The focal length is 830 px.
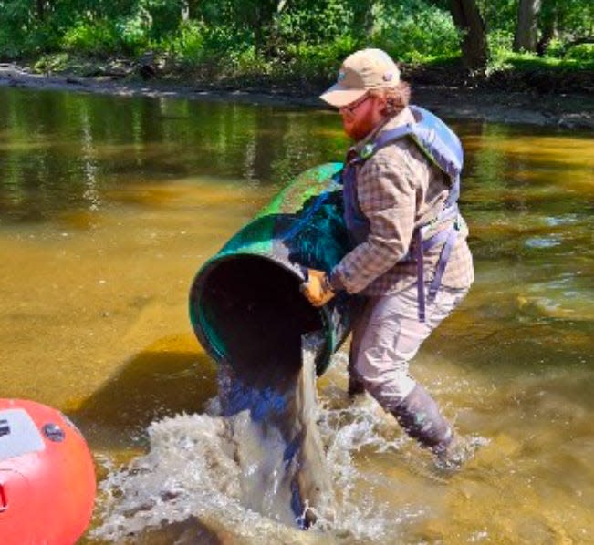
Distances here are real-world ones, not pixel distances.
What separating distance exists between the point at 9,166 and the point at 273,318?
8158mm

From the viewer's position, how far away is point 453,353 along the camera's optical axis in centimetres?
553

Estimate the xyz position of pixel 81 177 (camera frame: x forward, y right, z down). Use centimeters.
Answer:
(1098, -283, -125)

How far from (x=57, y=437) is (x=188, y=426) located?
43.5 inches

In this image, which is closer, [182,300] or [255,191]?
[182,300]

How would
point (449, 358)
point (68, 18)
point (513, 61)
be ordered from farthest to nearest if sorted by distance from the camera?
point (68, 18), point (513, 61), point (449, 358)

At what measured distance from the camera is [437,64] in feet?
74.3

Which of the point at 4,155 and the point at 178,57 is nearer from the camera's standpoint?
the point at 4,155

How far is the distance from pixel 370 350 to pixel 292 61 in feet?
71.7

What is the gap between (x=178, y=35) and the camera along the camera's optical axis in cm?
2903

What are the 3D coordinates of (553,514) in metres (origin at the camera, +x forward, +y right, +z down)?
(3.82, 1.17, 1.11)

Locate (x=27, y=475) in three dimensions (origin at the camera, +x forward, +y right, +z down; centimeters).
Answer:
(271, -87, 66)

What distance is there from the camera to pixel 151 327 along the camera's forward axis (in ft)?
19.4

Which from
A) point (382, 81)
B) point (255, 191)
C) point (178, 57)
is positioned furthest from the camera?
point (178, 57)

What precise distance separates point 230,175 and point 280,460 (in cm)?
754

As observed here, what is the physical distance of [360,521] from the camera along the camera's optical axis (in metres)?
3.71

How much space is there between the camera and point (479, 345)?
562cm

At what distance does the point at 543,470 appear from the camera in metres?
4.17

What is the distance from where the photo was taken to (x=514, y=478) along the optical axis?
13.5ft

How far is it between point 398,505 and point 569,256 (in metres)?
4.23

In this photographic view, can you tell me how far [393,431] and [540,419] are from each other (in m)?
0.86

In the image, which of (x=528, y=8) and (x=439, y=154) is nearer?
(x=439, y=154)

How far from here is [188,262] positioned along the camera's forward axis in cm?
723
